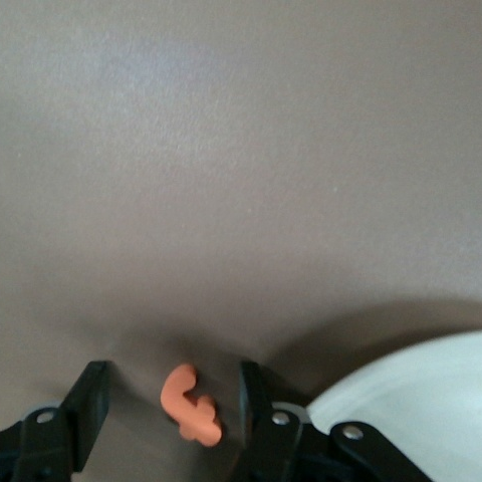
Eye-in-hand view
Q1. distance camera the curled orange letter
[A] 98 mm
[B] 219 mm
[C] 146 mm
[D] 65 mm
A1. [C] 146 mm

Q2. how much do we shift the wrist sideways to center the fingers on the curled orange letter
A2. 8 mm right

